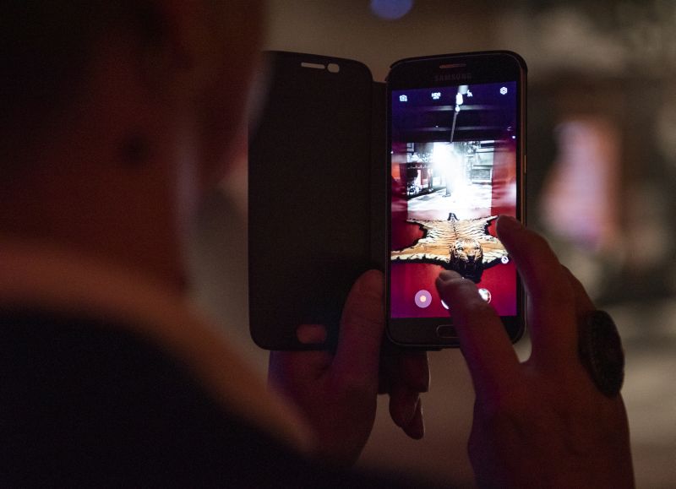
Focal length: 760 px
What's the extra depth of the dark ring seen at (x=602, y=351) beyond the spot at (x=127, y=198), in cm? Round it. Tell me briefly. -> The dark ring seen at (x=602, y=351) is 6 cm farther back.
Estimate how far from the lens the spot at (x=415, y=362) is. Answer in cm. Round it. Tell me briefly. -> The spot at (x=415, y=362) sits about 46 cm away.
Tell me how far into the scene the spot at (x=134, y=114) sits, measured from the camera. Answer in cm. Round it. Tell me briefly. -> 28 cm, roughly.
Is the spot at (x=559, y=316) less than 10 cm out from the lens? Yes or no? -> no
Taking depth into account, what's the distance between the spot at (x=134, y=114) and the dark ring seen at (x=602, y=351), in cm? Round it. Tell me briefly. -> About 23 cm, straight-line.
